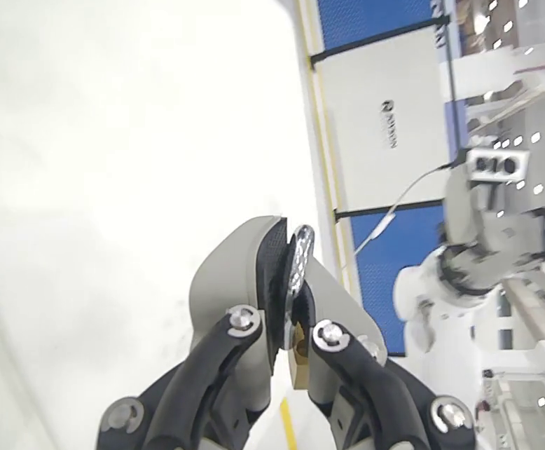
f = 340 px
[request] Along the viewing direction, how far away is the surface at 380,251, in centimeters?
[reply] 318.7
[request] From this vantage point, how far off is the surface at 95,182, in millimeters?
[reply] 227
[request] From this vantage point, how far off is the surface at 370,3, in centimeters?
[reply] 279.6
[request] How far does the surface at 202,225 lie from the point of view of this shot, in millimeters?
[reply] 324
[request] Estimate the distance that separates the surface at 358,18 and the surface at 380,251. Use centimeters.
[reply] 204.5
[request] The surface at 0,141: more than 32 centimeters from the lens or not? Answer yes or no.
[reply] no
